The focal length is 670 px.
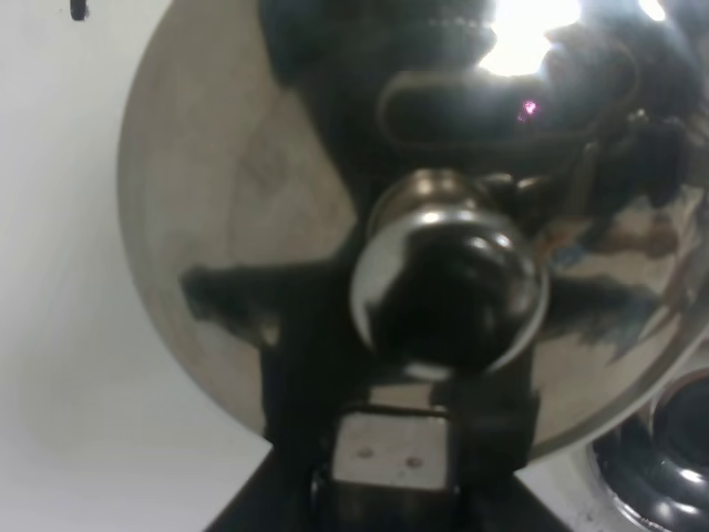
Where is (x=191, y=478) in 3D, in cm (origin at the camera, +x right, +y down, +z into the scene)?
(-7.3, 9.8, 30.9)

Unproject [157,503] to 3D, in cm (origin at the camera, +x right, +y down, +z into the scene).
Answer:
(-8.9, 11.1, 31.3)

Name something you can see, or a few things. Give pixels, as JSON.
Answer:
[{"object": "lid knob", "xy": [449, 288]}]

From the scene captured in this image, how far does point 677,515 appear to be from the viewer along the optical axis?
252mm

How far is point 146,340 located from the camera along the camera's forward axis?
0.295 metres

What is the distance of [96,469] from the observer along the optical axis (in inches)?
12.44

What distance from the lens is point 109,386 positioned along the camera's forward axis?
1.004 ft

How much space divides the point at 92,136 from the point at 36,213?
0.150 ft

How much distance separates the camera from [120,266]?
0.950 feet

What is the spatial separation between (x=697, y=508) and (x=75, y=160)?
0.908 feet

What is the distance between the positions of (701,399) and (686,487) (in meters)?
0.035

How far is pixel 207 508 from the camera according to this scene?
0.311m

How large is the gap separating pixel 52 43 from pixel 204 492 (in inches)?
7.98

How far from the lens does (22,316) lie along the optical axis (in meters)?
0.310

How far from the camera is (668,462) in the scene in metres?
0.249
